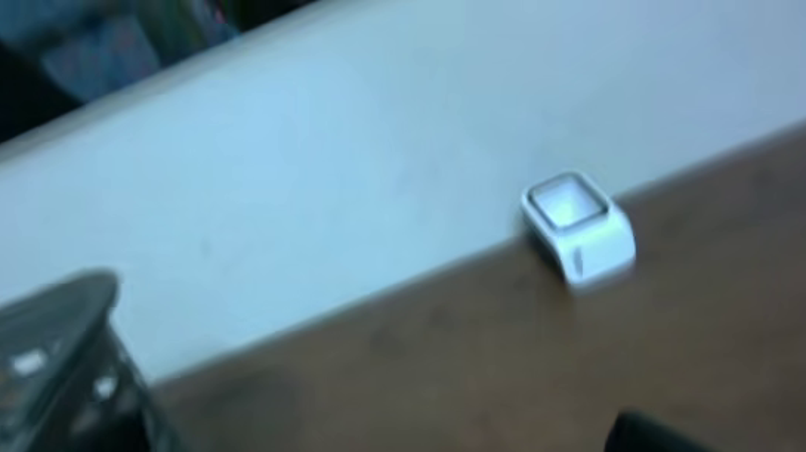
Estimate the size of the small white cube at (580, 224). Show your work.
Actual size ≈ 13.5 cm
Opposite edges: (553, 178), (610, 273)
Apparent size = √((610 - 553)² + (273 - 178)²) = 111 px
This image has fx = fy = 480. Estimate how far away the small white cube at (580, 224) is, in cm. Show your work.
Depth = focal length · actual size / apparent size = 480 · 13.5 / 111 = 58.4 cm
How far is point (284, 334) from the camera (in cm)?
69.5
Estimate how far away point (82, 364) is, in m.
0.271
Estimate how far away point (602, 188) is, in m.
0.667
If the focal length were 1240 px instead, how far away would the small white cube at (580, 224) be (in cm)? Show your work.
Depth = focal length · actual size / apparent size = 1240 · 13.5 / 111 = 150.8 cm
